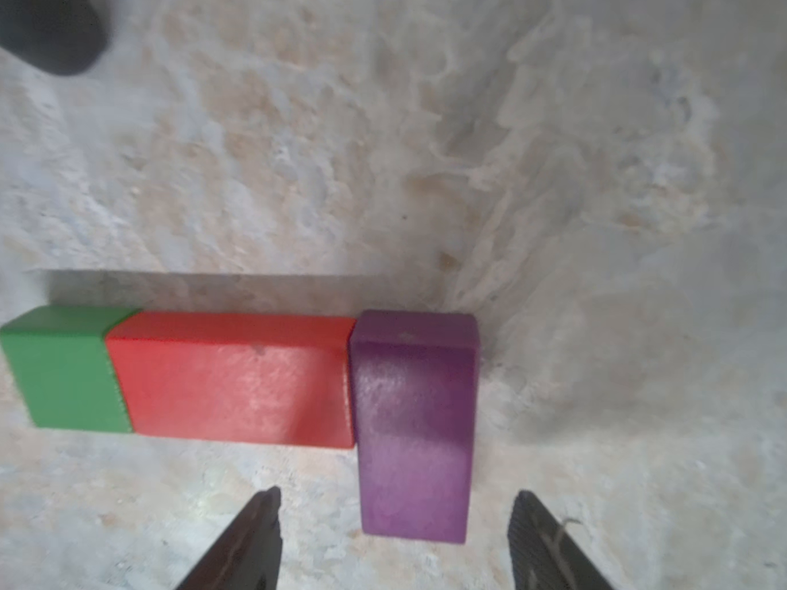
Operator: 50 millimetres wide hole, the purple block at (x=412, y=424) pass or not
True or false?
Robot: True
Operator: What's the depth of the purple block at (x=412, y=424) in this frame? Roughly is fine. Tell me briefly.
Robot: Roughly 93 millimetres.
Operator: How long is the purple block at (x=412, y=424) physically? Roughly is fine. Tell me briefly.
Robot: close to 60 millimetres
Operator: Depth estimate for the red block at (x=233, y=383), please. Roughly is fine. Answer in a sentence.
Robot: It's about 97 millimetres away.
